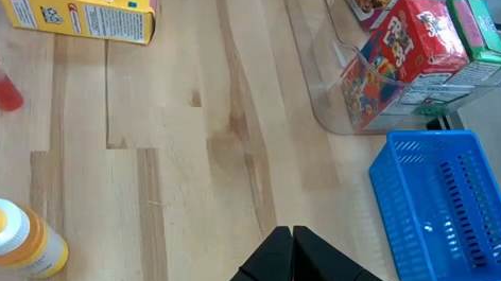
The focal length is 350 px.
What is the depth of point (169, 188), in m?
0.304
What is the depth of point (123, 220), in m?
0.283
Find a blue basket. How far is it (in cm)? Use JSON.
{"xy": [460, 257], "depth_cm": 36.2}
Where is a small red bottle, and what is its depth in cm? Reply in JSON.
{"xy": [6, 97], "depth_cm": 27.6}
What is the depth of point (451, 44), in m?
0.285
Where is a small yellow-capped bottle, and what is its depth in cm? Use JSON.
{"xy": [11, 239], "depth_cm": 17.6}
